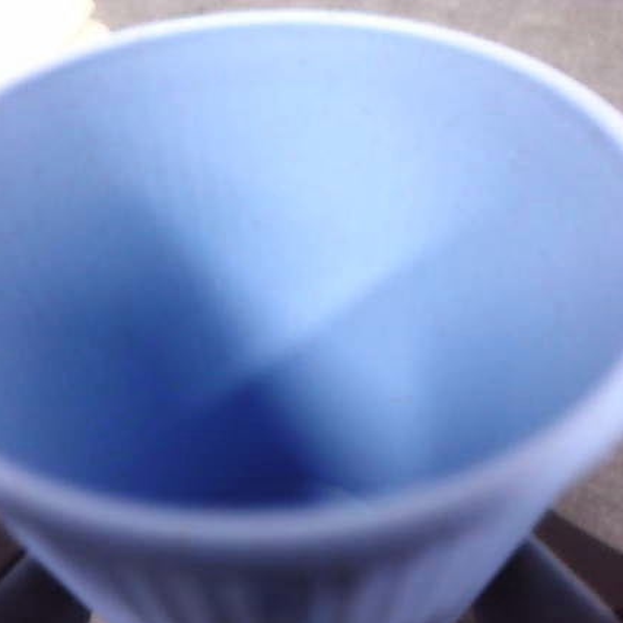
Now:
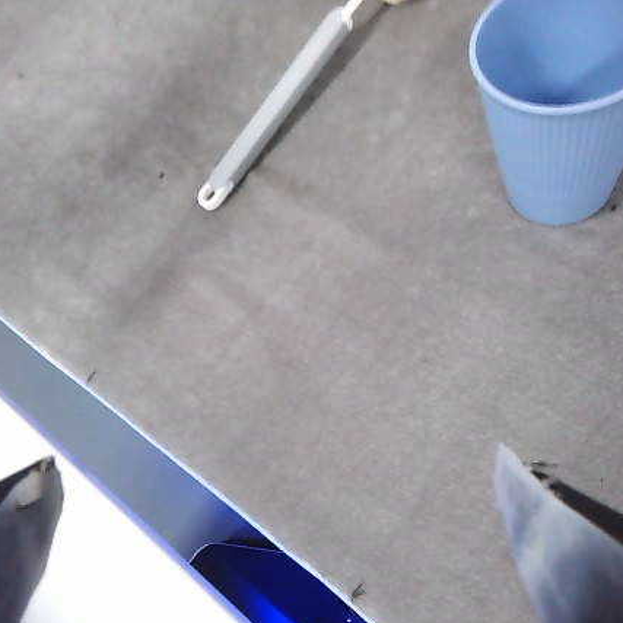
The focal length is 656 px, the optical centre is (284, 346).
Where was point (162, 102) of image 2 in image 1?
out of view
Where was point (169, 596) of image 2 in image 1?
out of view
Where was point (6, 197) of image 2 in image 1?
out of view
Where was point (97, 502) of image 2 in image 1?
out of view
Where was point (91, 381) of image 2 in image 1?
out of view
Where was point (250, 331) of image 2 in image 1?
out of view
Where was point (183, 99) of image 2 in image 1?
out of view
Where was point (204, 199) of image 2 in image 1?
out of view
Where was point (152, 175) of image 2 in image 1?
out of view
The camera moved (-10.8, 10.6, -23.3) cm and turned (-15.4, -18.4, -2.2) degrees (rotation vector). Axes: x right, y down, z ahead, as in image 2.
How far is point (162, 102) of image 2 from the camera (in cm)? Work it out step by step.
Same point in image 1: out of view, so can't triangulate
Depth ~ 50.3 cm
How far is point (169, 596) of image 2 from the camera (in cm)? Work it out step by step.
Same point in image 1: out of view, so can't triangulate
Depth ~ 37.2 cm
